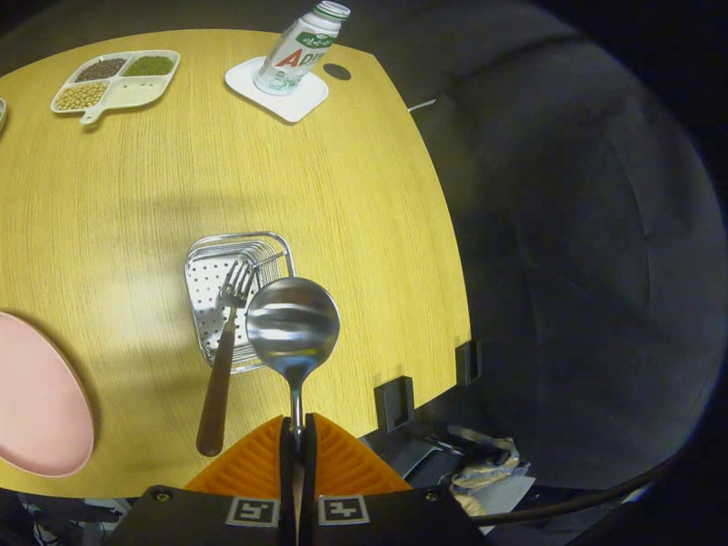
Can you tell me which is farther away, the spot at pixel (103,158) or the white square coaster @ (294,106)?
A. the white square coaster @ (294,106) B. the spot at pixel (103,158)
A. the white square coaster @ (294,106)
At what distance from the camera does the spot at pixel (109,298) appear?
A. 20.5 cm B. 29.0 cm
A. 20.5 cm
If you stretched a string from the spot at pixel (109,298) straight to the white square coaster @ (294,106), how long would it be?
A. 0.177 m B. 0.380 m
B. 0.380 m
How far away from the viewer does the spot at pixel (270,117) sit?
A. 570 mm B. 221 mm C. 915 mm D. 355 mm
D. 355 mm
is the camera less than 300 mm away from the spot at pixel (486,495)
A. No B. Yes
A. No
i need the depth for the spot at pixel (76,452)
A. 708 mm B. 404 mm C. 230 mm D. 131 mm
D. 131 mm
